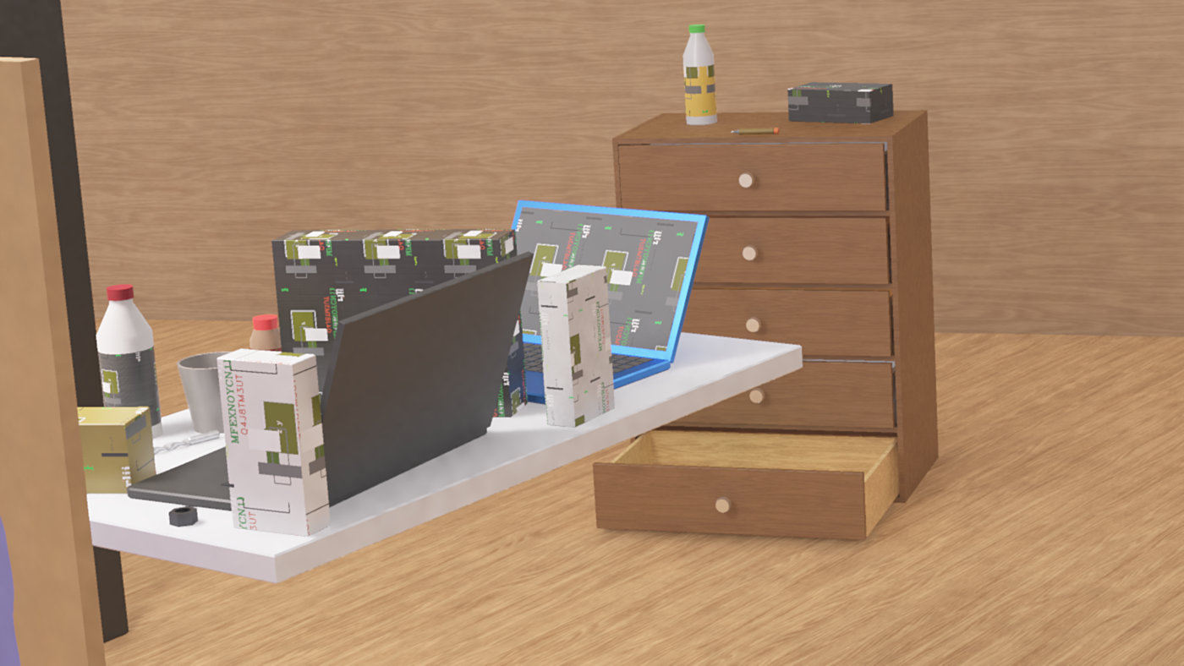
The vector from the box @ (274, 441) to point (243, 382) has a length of 0.07m.
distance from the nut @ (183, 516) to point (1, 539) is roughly 0.29m
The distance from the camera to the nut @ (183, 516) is 2.56m.
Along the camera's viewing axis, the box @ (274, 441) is 2.50m out.
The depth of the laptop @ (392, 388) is 2.61m.
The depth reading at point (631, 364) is 3.06m.
